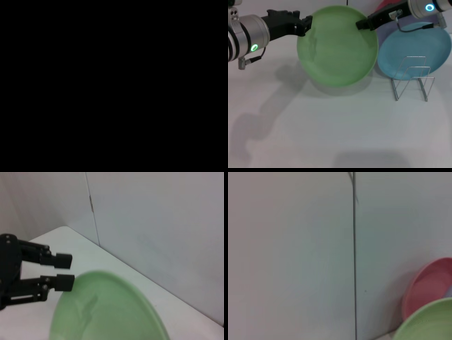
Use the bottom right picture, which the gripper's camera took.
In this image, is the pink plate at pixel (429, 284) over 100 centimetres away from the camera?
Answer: no
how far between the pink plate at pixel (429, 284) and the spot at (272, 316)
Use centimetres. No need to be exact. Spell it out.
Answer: thirty-six centimetres
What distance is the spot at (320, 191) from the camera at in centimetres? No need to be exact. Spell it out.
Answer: thirty-three centimetres
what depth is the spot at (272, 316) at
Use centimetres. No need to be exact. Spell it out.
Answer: thirty-five centimetres
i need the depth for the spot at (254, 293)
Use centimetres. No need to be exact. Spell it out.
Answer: thirty-three centimetres
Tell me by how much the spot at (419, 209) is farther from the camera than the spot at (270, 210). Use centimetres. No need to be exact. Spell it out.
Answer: sixteen centimetres
